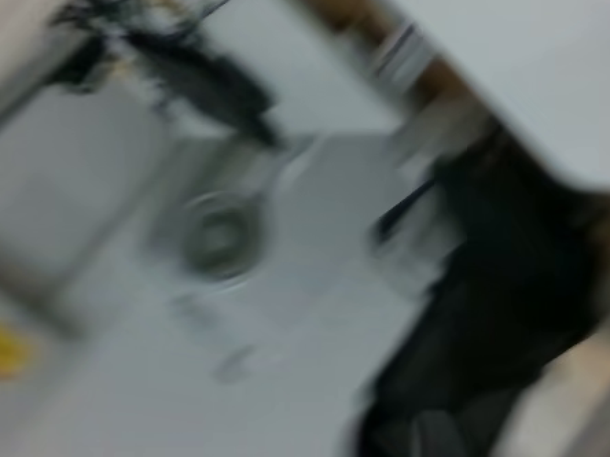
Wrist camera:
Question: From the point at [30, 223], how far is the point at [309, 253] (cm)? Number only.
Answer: 83.5

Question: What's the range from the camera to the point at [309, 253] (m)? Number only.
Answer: 2.600

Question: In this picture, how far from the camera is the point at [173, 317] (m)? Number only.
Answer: 2.477

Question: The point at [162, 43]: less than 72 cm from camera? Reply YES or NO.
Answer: NO

